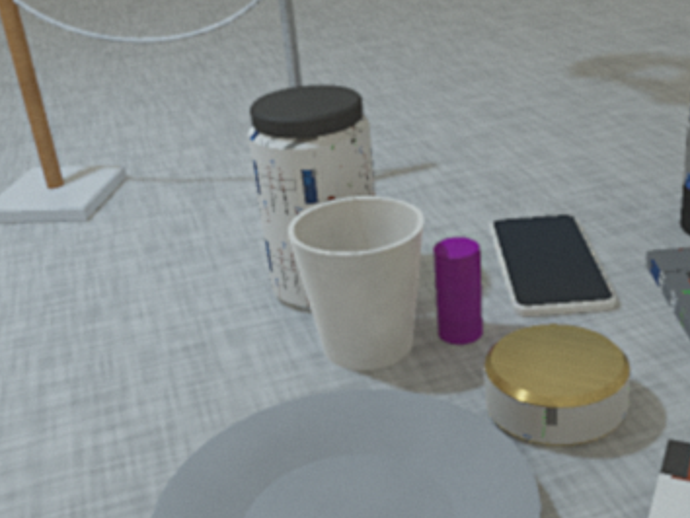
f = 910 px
Tell me the distance from the viewpoint to the phone at <550, 265>. Report lengths in cm. -> 68.4
Who's farther from the camera here, the spot at pixel <638, 211> or the can at <556, 384>? -> spot at pixel <638, 211>
What's the depth to the spot at pixel <41, 133>, in cm? -> 88.1
Distance of the can at <556, 384> relative to the phone at <550, 265>, in cm? -> 19.6
how far apart the spot at pixel <178, 509> and the spot at pixel <41, 133>
Report lengths in cm. -> 51.7
